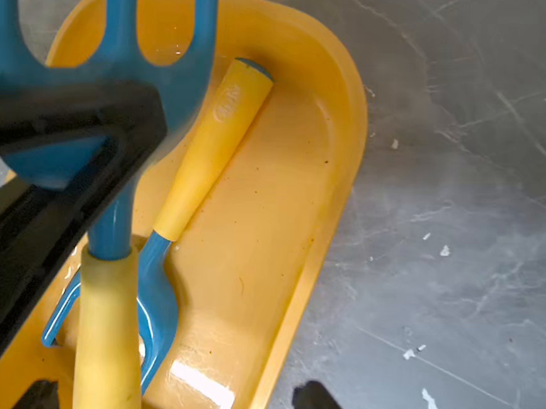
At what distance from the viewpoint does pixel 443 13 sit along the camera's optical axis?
23.3cm

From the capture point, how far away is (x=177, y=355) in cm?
25.3

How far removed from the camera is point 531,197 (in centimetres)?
22.7

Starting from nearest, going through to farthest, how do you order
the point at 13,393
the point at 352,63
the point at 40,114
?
the point at 40,114
the point at 352,63
the point at 13,393

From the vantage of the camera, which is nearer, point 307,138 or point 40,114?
point 40,114

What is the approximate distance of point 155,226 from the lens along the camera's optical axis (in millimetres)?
240

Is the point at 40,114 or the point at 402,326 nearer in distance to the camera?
the point at 40,114

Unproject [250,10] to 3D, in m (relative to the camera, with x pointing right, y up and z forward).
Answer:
(-0.010, 0.079, 0.182)

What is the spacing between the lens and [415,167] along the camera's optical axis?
0.770ft

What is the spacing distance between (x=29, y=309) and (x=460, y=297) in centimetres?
19.8

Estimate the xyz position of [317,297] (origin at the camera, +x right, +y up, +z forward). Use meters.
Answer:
(0.020, -0.045, 0.242)

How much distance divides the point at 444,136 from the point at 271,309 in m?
0.119

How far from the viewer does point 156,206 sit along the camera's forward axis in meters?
0.256

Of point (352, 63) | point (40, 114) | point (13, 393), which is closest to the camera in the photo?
point (40, 114)

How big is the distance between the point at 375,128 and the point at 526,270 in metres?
0.087

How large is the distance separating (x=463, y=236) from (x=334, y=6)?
0.127 m

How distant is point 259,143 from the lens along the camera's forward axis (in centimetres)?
24.6

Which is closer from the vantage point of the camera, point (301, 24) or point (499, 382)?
point (301, 24)

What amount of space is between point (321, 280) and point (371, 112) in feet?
0.283

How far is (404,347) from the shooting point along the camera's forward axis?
235 mm

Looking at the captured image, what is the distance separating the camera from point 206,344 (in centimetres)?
25.0

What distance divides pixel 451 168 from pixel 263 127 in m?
0.093

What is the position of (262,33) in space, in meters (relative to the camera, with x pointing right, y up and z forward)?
(-0.006, 0.076, 0.202)
